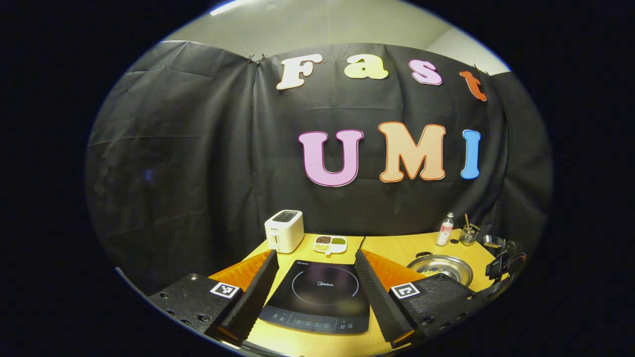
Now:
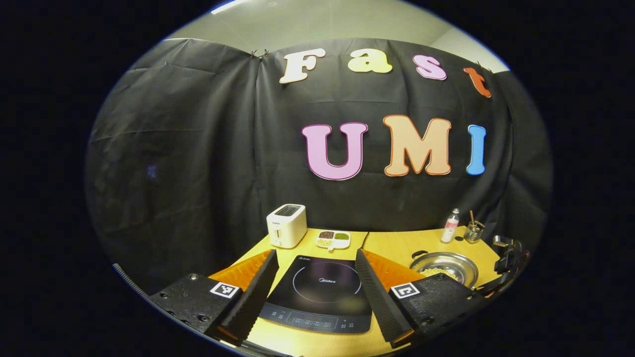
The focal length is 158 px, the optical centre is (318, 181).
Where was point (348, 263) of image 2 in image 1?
[345, 266]
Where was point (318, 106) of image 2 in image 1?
[314, 113]
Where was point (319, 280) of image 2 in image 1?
[318, 284]
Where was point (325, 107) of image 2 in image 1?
[321, 114]
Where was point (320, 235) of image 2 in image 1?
[317, 240]
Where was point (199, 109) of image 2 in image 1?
[197, 115]
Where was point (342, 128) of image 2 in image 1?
[338, 135]
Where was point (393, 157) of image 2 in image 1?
[388, 163]
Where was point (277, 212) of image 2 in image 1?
[274, 218]
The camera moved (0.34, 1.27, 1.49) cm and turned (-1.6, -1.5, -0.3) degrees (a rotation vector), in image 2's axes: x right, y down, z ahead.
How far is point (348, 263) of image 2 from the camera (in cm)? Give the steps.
In image 1: (345, 266)
Lens distortion: too large to triangulate
Depth ≈ 44.7 cm
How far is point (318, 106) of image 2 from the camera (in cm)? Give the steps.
In image 1: (314, 113)
Lens distortion: too large to triangulate
Depth ≈ 69.9 cm
